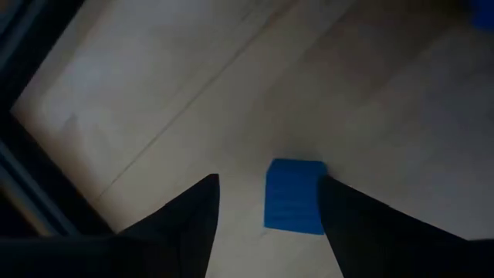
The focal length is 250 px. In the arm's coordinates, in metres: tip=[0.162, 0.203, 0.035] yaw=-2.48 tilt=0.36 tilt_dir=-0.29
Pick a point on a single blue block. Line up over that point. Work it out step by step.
Single blue block: pixel (293, 195)
Spot straight below the gripper: (275, 179)
Offset right in the image ≈ 0.008 m
Offset up in the image ≈ -0.008 m
Image right, in the arm's axes = (cos(yaw), sin(yaw)) = (cos(-2.48), sin(-2.48)) = (-0.789, -0.614)
Image up, in the arm's axes = (-sin(yaw), cos(yaw)) = (0.614, -0.789)
Move = offset right × image right + offset up × image up = 0.008 × (-0.789, -0.614) + (-0.008) × (0.614, -0.789) = (-0.011, 0.001) m
Goal = tip + move = (0.162, 0.203) + (-0.011, 0.001) = (0.151, 0.204) m
Distance to move = √((-0.011)² + 0.001²) = 0.011 m
Lined up before moving (within 0.02 m)? 0.011 < 0.02, so yes
